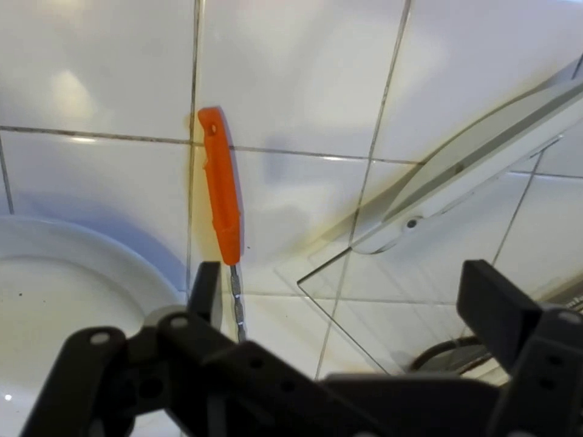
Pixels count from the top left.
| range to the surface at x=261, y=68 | 0.245 metres |
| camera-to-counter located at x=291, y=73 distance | 0.248 metres |
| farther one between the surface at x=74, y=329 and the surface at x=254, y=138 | the surface at x=74, y=329 |
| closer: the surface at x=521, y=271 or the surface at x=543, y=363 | the surface at x=543, y=363 |
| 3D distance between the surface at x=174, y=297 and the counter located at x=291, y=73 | 0.170 metres |
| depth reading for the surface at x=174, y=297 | 0.308 metres |
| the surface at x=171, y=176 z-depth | 0.269 metres |
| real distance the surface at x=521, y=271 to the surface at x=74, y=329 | 0.328 metres |
